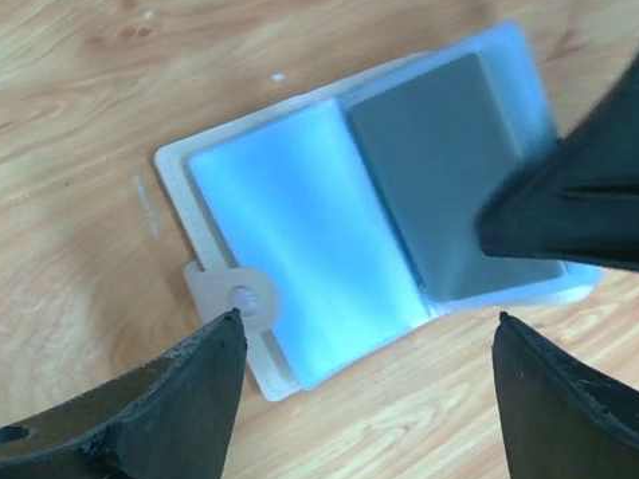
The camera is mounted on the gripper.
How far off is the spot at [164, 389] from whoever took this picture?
Roughly 9.5 cm
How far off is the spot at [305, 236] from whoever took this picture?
Roughly 21.6 cm
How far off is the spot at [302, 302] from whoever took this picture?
Roughly 21.7 cm
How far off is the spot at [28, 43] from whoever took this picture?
Roughly 20.7 cm
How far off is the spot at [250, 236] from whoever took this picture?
Roughly 21.2 cm
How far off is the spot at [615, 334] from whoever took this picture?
Roughly 28.2 cm
